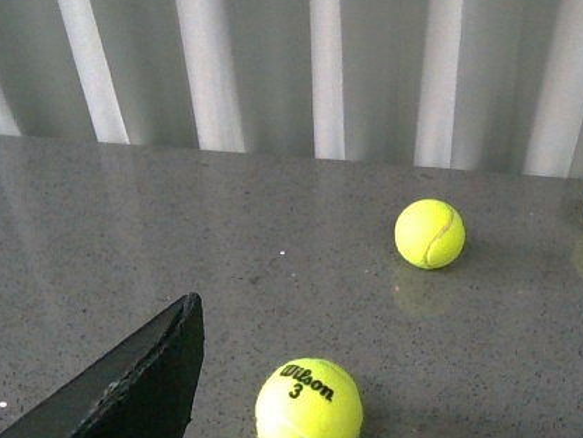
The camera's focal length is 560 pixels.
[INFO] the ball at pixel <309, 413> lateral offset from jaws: 4.9 centimeters left.
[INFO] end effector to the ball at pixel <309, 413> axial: 14.6 centimeters.
